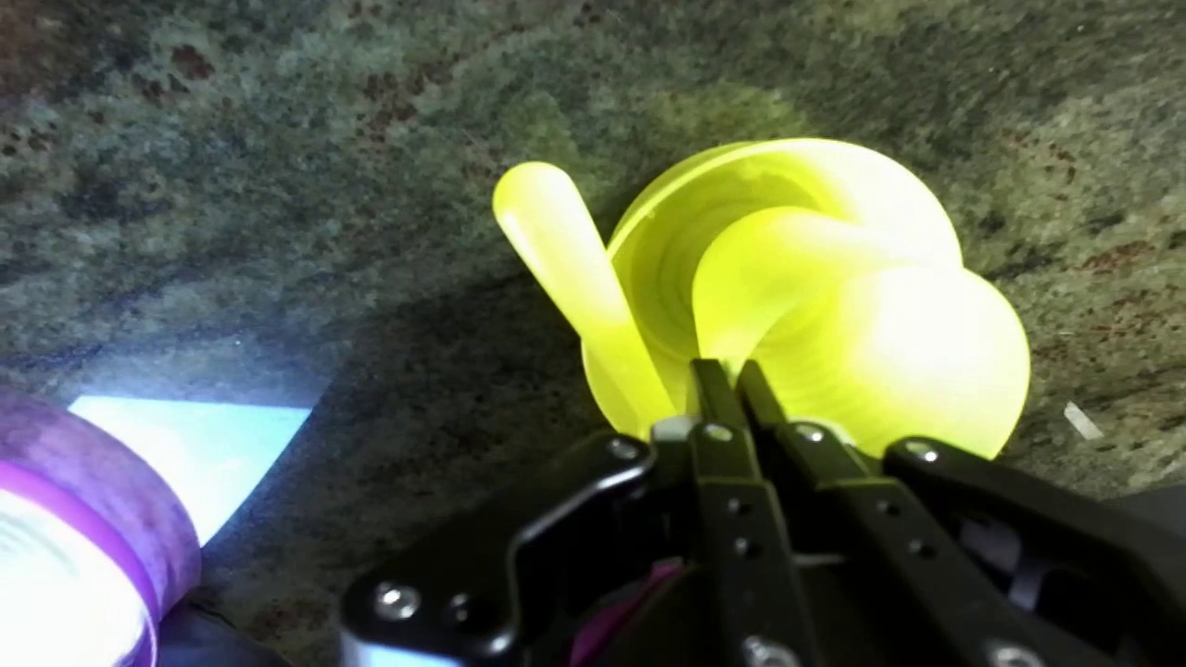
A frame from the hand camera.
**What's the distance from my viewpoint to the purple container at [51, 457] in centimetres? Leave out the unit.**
26.6

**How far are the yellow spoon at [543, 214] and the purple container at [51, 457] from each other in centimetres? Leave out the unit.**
23.4

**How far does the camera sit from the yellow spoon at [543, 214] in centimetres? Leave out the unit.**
17.3

